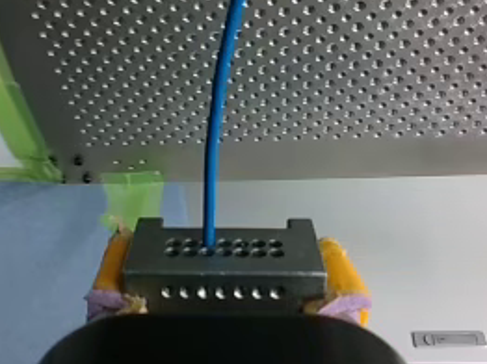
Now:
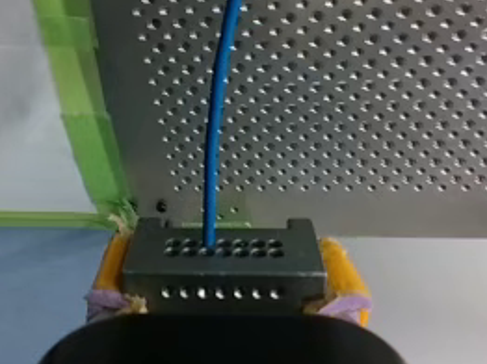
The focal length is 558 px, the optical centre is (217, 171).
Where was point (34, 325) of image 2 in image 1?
out of view
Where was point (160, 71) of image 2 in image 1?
[56, 44]
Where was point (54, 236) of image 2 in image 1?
out of view
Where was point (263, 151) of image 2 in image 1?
[158, 111]
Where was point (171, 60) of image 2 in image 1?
[64, 35]
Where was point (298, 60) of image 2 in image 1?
[174, 34]
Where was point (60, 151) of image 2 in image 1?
out of view
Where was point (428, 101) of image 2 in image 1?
[290, 67]
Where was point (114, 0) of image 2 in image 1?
out of view
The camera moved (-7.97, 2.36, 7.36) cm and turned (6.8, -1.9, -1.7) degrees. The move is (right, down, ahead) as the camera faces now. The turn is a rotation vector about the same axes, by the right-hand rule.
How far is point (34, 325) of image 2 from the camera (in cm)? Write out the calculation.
In image 1: out of view, so can't triangulate
Depth by eye ≈ 71.6 cm
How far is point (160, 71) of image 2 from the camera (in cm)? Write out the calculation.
In image 1: (56, 44)
Lens distortion: small
With the camera's turn undone = (56, 44) rotated by (-6.8, 1.9, 1.7) degrees = (82, 109)
Parallax in x = 82 - 160 = -78 px
Pixels from centre = 82 - 217 = -135 px
Depth = (focal length * move right - pixels from centre * move ahead) / parallax = (558 * (-7.97) - (-135) * 7.36) / (-78) = (-4447.26 - (-993.6)) / (-78) = -3453.66 / (-78) = 44.3 cm
